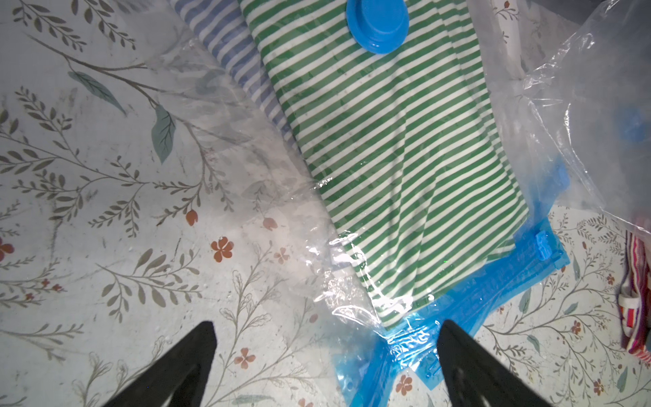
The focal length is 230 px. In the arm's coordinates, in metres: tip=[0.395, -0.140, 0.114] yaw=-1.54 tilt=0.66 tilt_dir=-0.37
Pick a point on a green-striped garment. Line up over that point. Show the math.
Green-striped garment: at (392, 120)
Where the gripper would land: (291, 283)
Gap right in the image ~ 0.076 m
Gap up in the image ~ 0.126 m
Image right, in the arm's axes = (cos(yaw), sin(yaw)) = (cos(-1.54), sin(-1.54)) = (0.031, -1.000)
Image up, in the arm's axes = (-sin(yaw), cos(yaw)) = (1.000, 0.031)
Move = gap right * image right + gap up * image up = 0.076 * (0.031, -1.000) + 0.126 * (1.000, 0.031) = (0.128, -0.072) m
New position = tip + move = (0.395, -0.140) + (0.128, -0.072) = (0.523, -0.212) m
Length of the move = sqrt(0.128**2 + (-0.072)**2) = 0.147 m
Already lined up (within 0.02 m)? 0.147 >= 0.02, so no
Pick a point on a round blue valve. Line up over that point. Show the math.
Round blue valve: at (378, 19)
Where the gripper would land: (291, 283)
Gap right in the image ~ 0.054 m
Gap up in the image ~ 0.190 m
Image right, in the arm's axes = (cos(yaw), sin(yaw)) = (cos(-1.54), sin(-1.54)) = (0.031, -1.000)
Image up, in the arm's axes = (-sin(yaw), cos(yaw)) = (1.000, 0.031)
Move = gap right * image right + gap up * image up = 0.054 * (0.031, -1.000) + 0.190 * (1.000, 0.031) = (0.192, -0.048) m
New position = tip + move = (0.395, -0.140) + (0.192, -0.048) = (0.587, -0.188) m
Length of the move = sqrt(0.192**2 + (-0.048)**2) = 0.198 m
Already lined up (within 0.02 m)? 0.198 >= 0.02, so no
